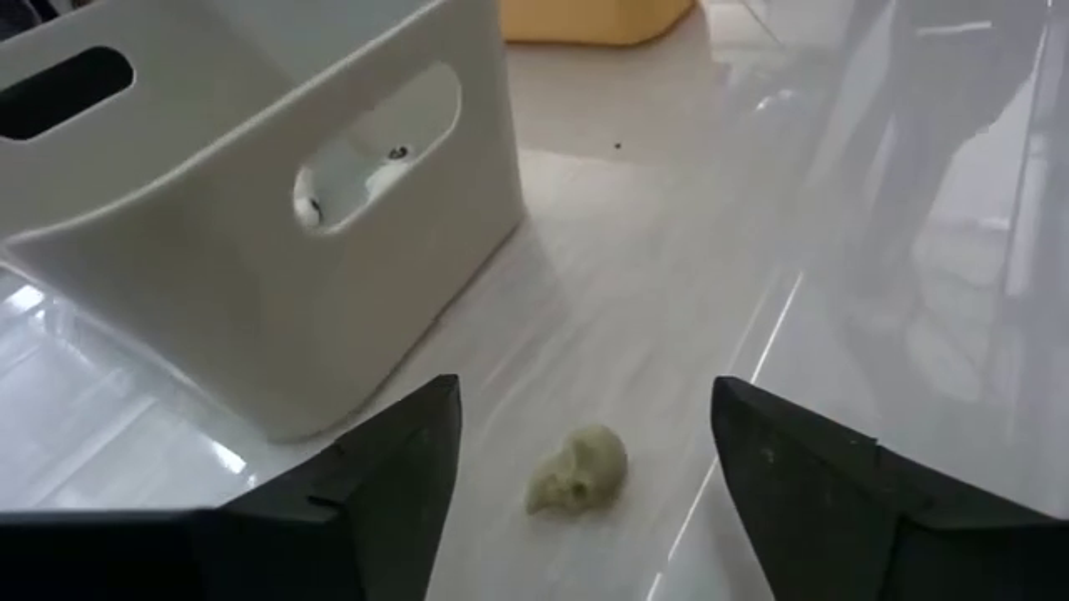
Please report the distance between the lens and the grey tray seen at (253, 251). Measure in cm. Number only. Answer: 10.7
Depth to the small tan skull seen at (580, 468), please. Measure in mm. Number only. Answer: 118
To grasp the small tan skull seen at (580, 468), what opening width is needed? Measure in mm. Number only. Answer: 21
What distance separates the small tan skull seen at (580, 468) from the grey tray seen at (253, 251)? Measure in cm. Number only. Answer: 8.2
